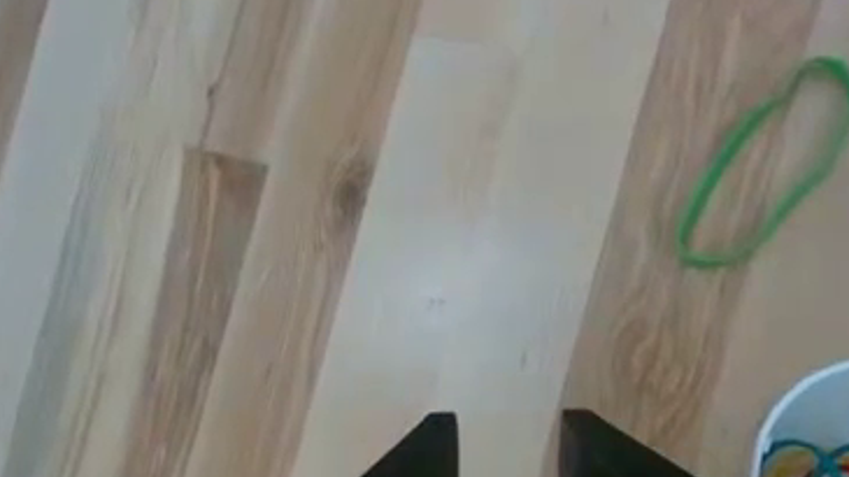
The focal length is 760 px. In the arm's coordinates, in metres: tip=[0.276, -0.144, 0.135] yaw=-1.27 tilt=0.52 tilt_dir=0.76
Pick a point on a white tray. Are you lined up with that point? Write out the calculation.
White tray: at (815, 429)
Where the gripper would land: (587, 420)
Gap right in the picture: about 0.068 m
Gap up in the picture: about -0.003 m
Picture right, in the arm's axes = (cos(yaw), sin(yaw)) = (cos(-1.27), sin(-1.27)) = (0.296, -0.955)
Picture up, in the arm's axes = (-sin(yaw), cos(yaw)) = (0.955, 0.296)
Move = gap right * picture right + gap up * picture up = 0.068 * (0.296, -0.955) + (-0.003) * (0.955, 0.296) = (0.017, -0.066) m
New position = tip + move = (0.276, -0.144) + (0.017, -0.066) = (0.293, -0.210) m
Length of the move = sqrt(0.017^2 + (-0.066)^2) = 0.068 m
Lined up (within 0.02 m)? 0.068 >= 0.02, so no
